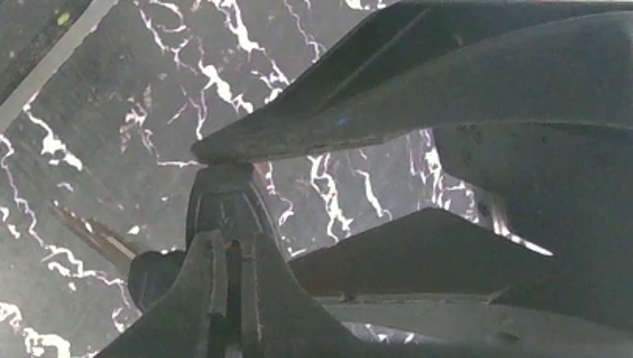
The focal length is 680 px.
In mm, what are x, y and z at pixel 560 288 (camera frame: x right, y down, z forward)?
(60, 27, 175)

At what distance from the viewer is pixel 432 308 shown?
18.4 cm

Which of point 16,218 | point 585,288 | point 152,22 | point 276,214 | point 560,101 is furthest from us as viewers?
point 276,214

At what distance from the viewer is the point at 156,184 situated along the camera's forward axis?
366mm

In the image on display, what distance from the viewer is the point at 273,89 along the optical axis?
0.431m

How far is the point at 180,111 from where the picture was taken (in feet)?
1.209

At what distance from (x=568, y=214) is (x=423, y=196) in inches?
18.27

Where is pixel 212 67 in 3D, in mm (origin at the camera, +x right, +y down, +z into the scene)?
(-60, -64, 382)

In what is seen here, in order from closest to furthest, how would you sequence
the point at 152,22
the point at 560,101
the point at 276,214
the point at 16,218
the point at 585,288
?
1. the point at 560,101
2. the point at 585,288
3. the point at 16,218
4. the point at 152,22
5. the point at 276,214

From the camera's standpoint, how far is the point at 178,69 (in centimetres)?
36.2

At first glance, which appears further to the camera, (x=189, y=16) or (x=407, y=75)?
(x=189, y=16)

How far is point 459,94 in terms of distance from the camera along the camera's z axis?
0.156 m

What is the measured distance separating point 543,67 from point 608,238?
0.167 ft

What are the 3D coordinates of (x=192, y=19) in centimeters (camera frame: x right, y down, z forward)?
(-6.8, -8.7, 36.2)

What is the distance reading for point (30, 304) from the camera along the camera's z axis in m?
0.314

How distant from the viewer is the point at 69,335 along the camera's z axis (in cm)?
33.8

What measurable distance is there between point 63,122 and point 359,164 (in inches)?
10.79

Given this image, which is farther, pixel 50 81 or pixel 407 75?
pixel 50 81

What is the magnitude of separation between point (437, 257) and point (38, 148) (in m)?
0.195

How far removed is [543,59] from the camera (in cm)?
14.2

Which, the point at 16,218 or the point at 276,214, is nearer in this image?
the point at 16,218

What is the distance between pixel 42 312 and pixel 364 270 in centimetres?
19.3
